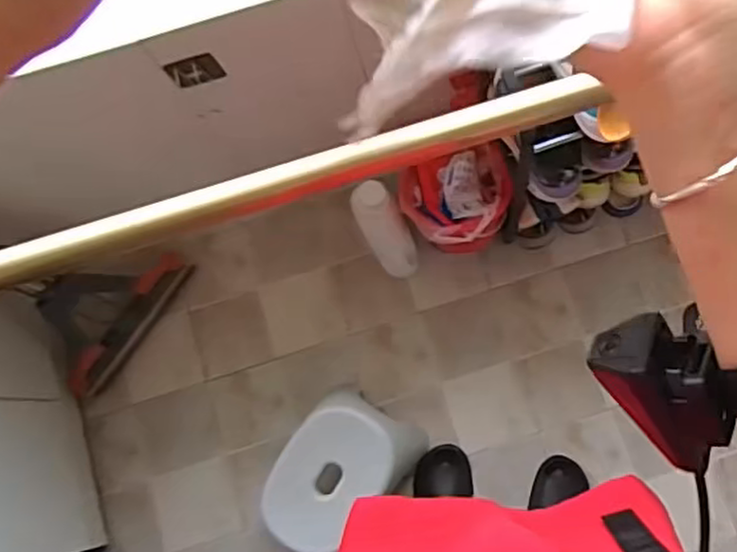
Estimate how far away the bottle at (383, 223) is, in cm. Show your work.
Edges: (361, 183), (407, 278)
Real size ≈ 19.8 cm
Apparent size = √((407 - 361)² + (278 - 183)²) = 106 px
Focal length ≈ 700 px
Distance = focal length · real size / apparent size = 700 · 19.8 / 106 = 130.8 cm
